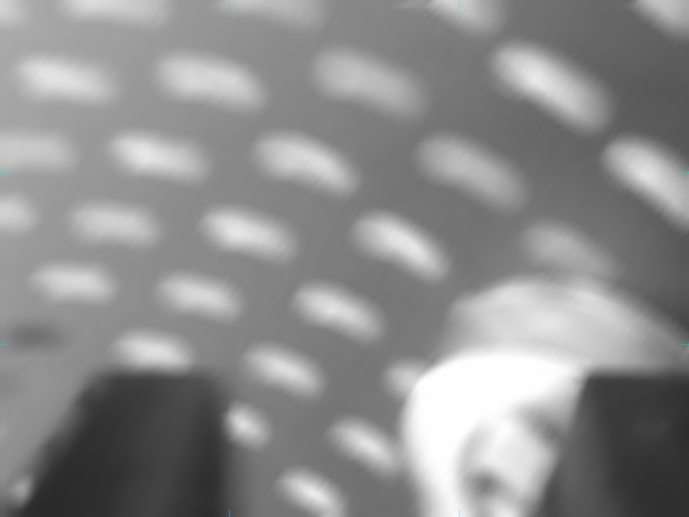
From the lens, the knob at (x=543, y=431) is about 133 mm away.
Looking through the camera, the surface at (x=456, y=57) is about 138 mm away.
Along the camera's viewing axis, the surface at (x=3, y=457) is 216 mm out.
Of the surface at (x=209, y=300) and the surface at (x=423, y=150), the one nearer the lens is the surface at (x=423, y=150).
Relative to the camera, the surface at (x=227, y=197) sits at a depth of 161 mm.
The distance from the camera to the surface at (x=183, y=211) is 167 mm.
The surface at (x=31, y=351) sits 197 mm from the camera.
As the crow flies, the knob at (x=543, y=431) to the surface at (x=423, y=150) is 40 mm.
